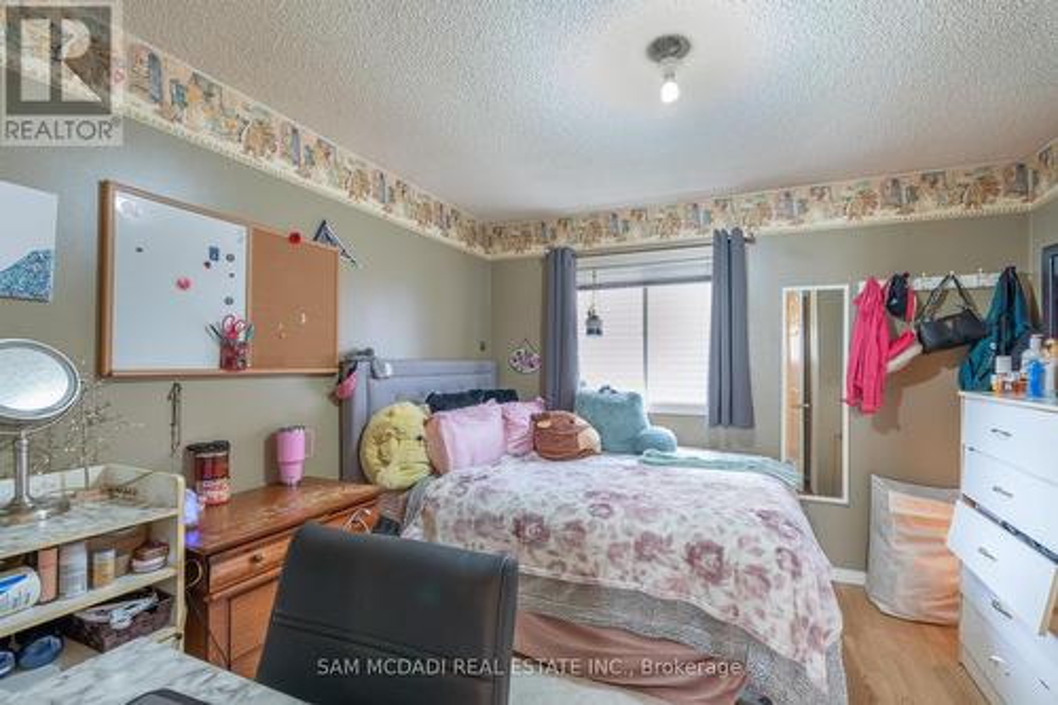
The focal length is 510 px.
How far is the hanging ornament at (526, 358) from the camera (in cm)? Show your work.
Edges: (525, 339), (525, 374)
Actual span ≈ 28.8 cm
Apparent span = 374 - 339 = 35 px
Depth = focal length * actual span / apparent span = 510 * 28.8 / 35 = 419.7 cm
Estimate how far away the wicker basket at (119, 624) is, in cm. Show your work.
Edges: (68, 637), (174, 601)
Actual span ≈ 32.1 cm
Apparent span = sqrt((174 - 68)^2 + (637 - 601)^2) = 112 px
Depth = focal length * actual span / apparent span = 510 * 32.1 / 112 = 146.2 cm
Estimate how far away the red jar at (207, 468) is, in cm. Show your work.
Edges: (207, 440), (207, 505)
Actual span ≈ 25.8 cm
Apparent span = 505 - 440 = 65 px
Depth = focal length * actual span / apparent span = 510 * 25.8 / 65 = 202.4 cm
